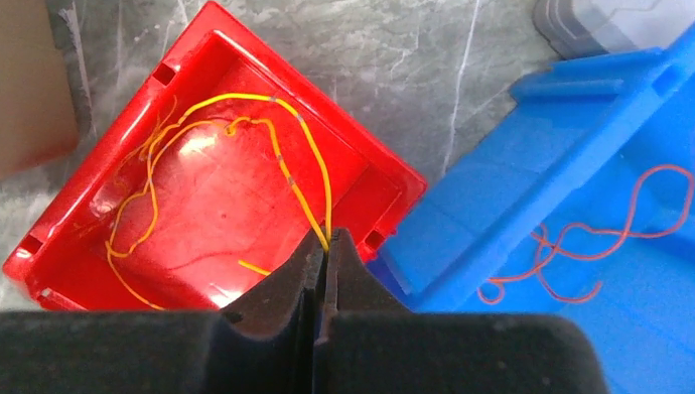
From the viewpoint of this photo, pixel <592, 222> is 11 inches away.
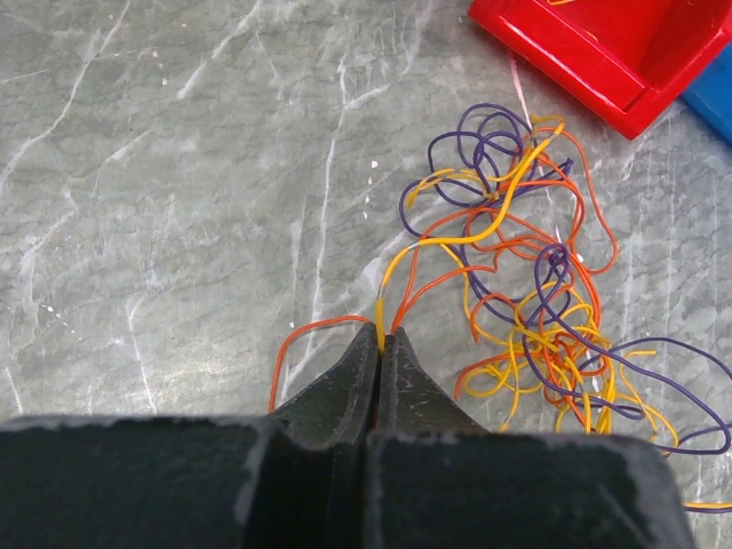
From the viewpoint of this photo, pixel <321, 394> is 4 inches away.
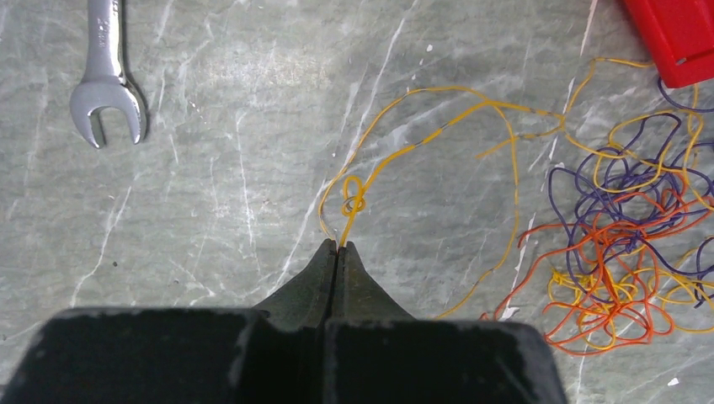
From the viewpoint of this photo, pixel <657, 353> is 13 inches away.
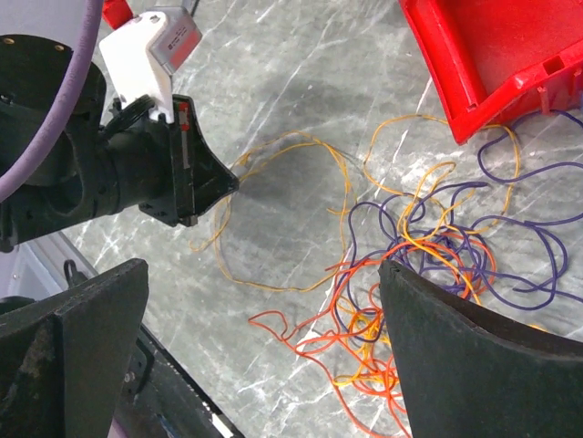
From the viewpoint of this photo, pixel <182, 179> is 12 inches away.
